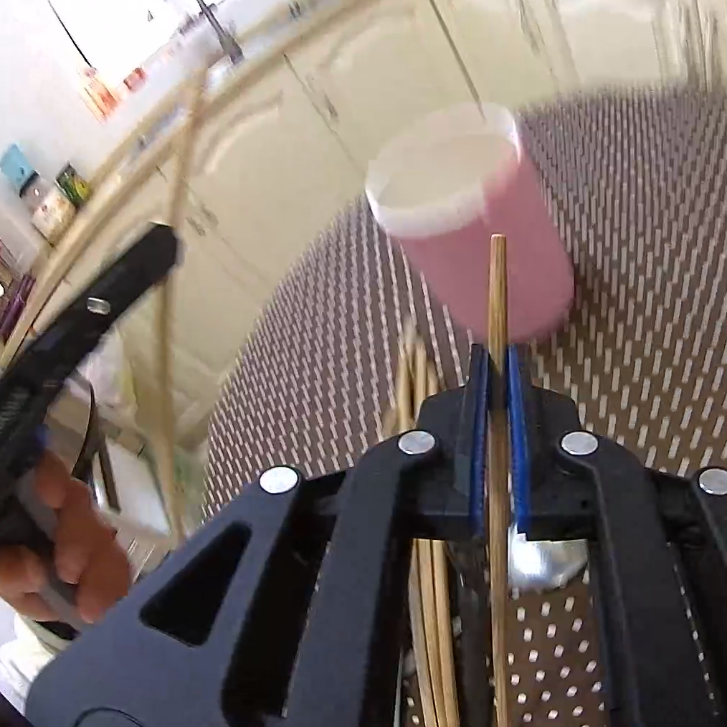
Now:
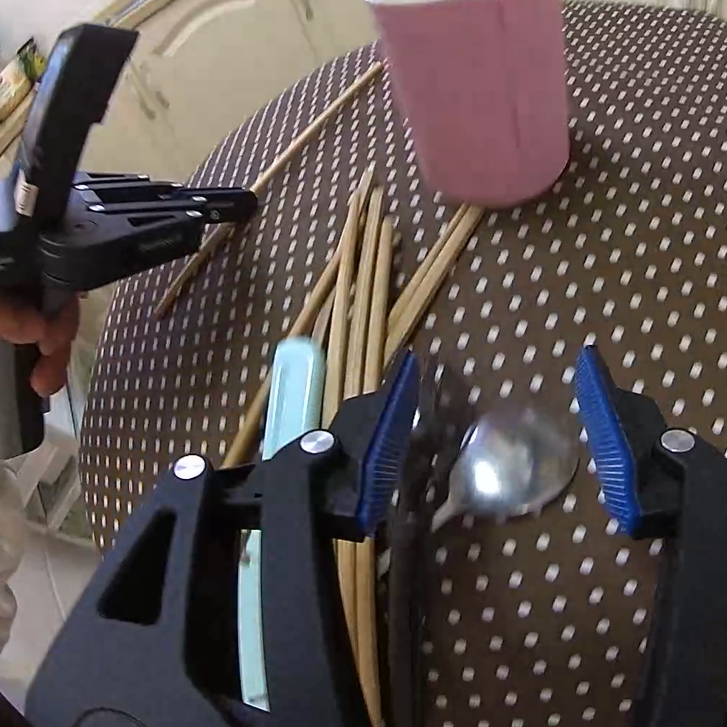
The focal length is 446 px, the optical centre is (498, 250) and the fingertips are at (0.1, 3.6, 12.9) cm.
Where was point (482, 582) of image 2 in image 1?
[528, 634]
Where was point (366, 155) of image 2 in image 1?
[407, 296]
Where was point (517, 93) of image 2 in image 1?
[509, 264]
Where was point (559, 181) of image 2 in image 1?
[568, 318]
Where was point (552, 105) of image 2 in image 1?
[548, 258]
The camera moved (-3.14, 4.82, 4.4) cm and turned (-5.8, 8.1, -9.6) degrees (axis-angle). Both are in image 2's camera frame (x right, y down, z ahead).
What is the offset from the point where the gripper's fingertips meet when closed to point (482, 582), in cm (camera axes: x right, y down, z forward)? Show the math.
Same point in image 1: (528, 634)
Lens distortion: too large to triangulate
Depth by eye ≈ 12.0 cm
Right of the camera ≈ -0.5 cm
Down from the camera ≈ 11.3 cm
From the fingertips = (right, down, depth) - fingertips = (-0.5, 11.3, 12.0) - (0.1, 3.6, 12.9) = (-0.6, 7.7, -0.9) cm
If I closed now, would that point be between the fingertips? no
